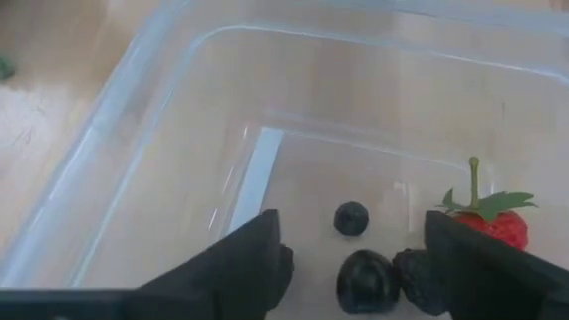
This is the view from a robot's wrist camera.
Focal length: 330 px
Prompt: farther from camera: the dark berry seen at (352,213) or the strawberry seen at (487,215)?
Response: dark berry

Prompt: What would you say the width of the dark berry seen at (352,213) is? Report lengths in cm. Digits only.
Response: 1.5

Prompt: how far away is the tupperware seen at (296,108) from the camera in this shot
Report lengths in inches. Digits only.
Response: 6.9

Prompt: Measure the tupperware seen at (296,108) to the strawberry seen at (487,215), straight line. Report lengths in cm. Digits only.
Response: 10.6

